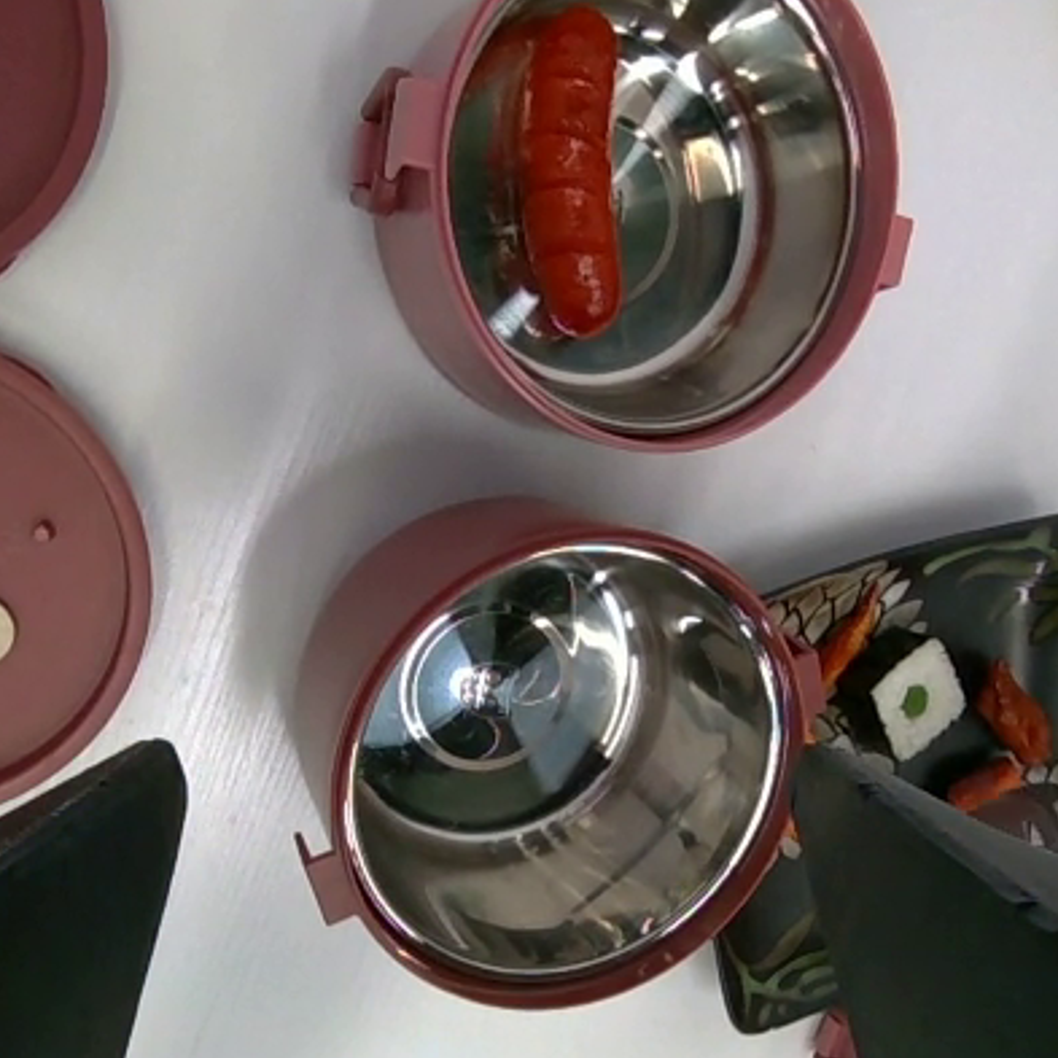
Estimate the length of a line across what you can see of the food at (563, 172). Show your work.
Real span ~ 2.7 cm
Edges: (520, 173), (609, 171)
Apparent span = sqrt((609 - 520)**2 + (173 - 171)**2) = 89 px
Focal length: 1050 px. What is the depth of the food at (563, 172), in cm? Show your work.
Depth = focal length * real span / apparent span = 1050 * 2.7 / 89 = 31.9 cm
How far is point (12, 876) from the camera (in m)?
0.097
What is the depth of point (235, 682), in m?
0.350
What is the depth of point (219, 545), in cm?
33.6
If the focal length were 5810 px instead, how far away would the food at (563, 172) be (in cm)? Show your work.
Depth = focal length * real span / apparent span = 5810 * 2.7 / 89 = 176.3 cm
